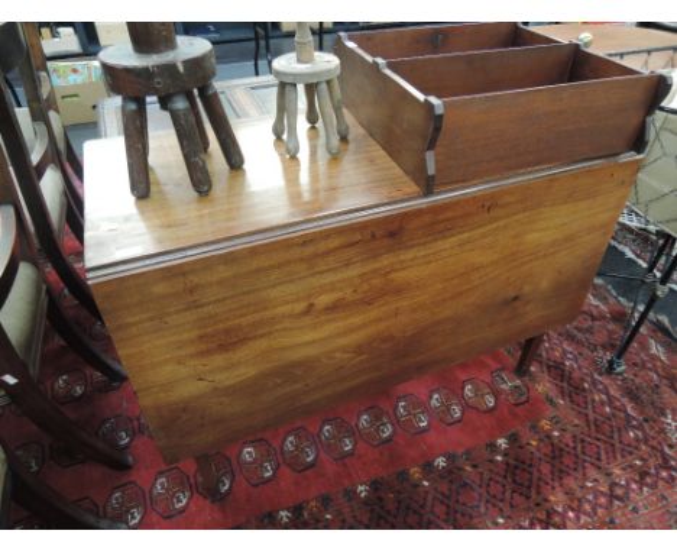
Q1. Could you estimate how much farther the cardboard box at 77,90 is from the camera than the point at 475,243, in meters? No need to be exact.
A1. 1.7

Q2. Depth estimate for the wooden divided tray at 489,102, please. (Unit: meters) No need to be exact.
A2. 1.2

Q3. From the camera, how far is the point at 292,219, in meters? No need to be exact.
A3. 1.1

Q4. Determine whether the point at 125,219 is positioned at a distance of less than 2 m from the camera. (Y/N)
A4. Y.

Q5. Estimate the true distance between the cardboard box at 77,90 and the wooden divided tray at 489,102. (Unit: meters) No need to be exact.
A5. 2.4

